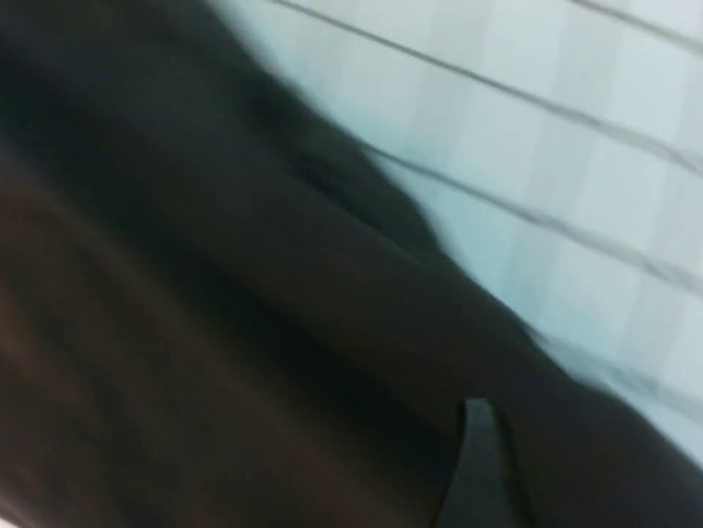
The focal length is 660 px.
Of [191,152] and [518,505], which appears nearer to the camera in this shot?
[518,505]

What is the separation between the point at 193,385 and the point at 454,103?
0.145 metres

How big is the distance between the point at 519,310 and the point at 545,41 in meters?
0.101

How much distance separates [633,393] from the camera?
24.0 centimetres

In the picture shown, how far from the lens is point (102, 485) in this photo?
0.258 meters

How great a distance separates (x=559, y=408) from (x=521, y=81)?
12.3 cm

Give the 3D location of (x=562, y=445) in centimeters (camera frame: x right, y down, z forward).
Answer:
(7.9, 6.8, 24.4)

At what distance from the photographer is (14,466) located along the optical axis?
0.263 meters

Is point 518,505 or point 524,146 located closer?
point 518,505

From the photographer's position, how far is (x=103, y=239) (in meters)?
0.261

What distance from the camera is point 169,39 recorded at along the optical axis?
26.7 cm

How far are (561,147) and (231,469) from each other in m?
0.173

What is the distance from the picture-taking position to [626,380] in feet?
0.790

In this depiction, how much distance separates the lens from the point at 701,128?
23.9cm

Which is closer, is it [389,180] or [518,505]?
[518,505]

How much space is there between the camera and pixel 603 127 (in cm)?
24.3

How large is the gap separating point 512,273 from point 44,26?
205 mm

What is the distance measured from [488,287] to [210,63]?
13.8 cm

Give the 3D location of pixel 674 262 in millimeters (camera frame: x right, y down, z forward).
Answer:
(119, 0, 239)

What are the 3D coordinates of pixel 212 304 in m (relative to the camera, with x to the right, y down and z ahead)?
(-0.052, 0.015, 0.255)

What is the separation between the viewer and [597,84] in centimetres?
24.4
